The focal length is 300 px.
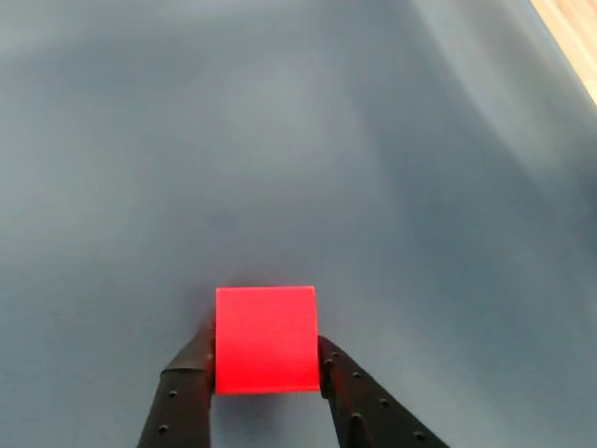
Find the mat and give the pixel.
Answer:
(178, 141)

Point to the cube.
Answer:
(264,339)

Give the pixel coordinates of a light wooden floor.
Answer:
(590, 17)

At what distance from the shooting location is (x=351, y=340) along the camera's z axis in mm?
150

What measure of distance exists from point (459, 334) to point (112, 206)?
187 mm

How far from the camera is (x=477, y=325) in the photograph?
171 millimetres

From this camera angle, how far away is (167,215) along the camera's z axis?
0.466ft

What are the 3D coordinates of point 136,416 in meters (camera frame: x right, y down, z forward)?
(-0.070, 0.084, 0.116)

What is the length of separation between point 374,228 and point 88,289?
0.145 m

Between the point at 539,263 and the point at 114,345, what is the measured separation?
232 millimetres

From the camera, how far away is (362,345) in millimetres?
151

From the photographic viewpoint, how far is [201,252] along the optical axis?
142 millimetres

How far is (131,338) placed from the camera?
123mm

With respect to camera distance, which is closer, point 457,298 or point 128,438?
point 128,438

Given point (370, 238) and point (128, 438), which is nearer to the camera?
point (128, 438)

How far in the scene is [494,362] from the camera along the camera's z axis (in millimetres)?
168

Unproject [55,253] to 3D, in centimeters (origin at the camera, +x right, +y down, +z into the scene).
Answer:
(-11.2, 1.3, 12.4)

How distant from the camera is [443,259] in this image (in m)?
0.175

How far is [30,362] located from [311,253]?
0.451ft
